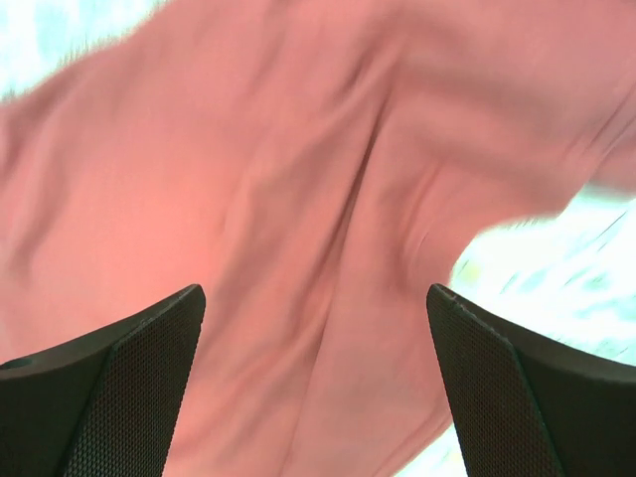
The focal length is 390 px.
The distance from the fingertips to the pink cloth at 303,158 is 5.2 inches.
